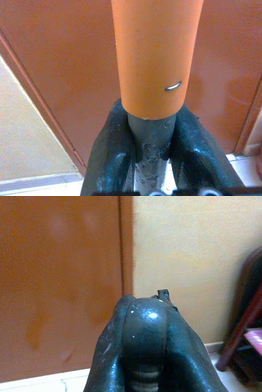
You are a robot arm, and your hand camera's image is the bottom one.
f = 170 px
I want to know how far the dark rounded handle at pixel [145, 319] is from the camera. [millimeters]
The camera is 59 mm from the dark rounded handle at pixel [145, 319].
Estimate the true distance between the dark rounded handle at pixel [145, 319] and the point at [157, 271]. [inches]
I get 21.7 in.
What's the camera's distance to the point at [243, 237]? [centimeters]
56.9 cm from the camera.
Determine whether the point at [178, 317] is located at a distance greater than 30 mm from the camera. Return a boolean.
true
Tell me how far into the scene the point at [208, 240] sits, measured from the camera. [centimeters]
Depth: 55.6 cm.
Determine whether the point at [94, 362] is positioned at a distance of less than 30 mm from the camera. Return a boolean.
false
